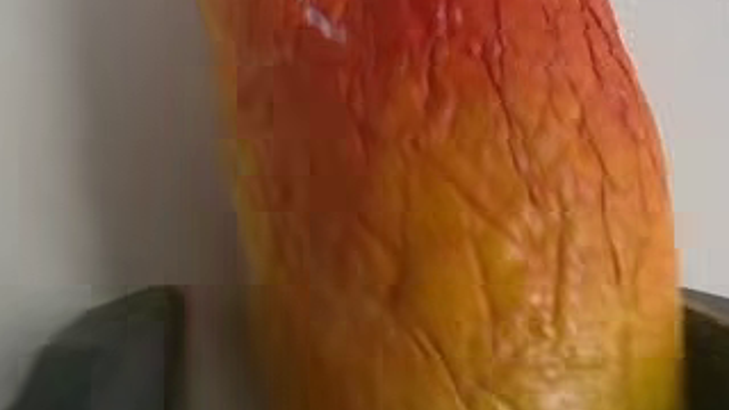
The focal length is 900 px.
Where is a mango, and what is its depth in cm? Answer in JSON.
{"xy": [433, 190], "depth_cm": 7.1}
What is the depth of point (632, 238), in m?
0.074
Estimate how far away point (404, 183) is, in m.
0.071
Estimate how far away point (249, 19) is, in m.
0.079
